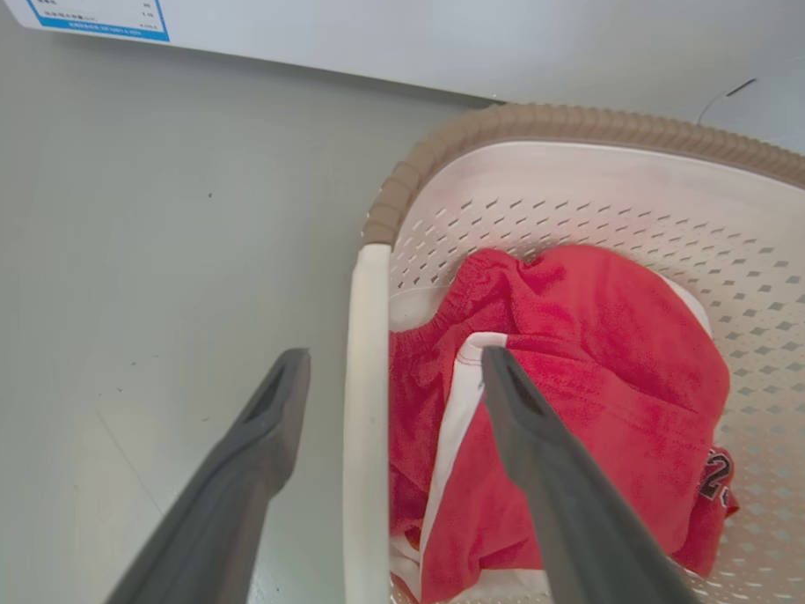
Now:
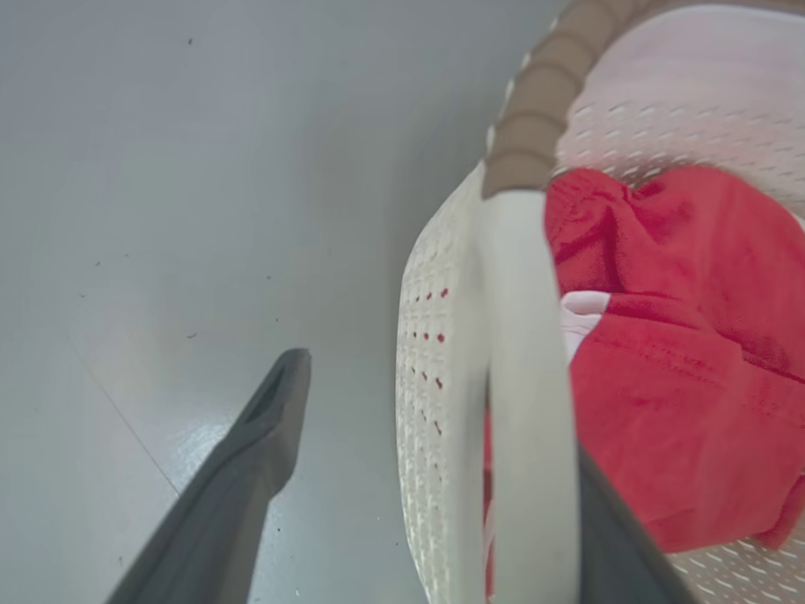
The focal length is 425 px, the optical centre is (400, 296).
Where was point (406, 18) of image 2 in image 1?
[364, 143]
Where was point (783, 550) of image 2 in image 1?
[710, 581]
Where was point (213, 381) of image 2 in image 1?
[201, 419]
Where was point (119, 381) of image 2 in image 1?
[125, 417]
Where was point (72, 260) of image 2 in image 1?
[99, 320]
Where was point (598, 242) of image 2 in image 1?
[500, 299]
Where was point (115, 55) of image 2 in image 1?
[148, 172]
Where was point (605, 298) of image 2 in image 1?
[504, 338]
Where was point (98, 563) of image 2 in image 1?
[88, 581]
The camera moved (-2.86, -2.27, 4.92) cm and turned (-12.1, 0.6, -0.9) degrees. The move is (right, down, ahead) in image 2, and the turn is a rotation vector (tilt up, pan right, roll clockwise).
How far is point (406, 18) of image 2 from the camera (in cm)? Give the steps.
Match in image 1: (364, 143)
Lens distortion: small
Corrected for the turn = (364, 143) rotated by (12.1, -0.6, 0.9) degrees = (359, 31)
Disparity in x = 359 - 406 = -47 px
Pixels from centre = 359 - 400 = -41 px
Depth = (focal length * move right - pixels from centre * move ahead) / disparity = (425 * (-2.86) - (-41) * 4.92) / (-47) = (-1215.5 - (-201.72)) / (-47) = -1013.78 / (-47) = 21.6 cm
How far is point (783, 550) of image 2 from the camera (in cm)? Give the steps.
Match in image 1: (710, 581)
Lens distortion: too large to triangulate
Estimated depth: about 20.4 cm
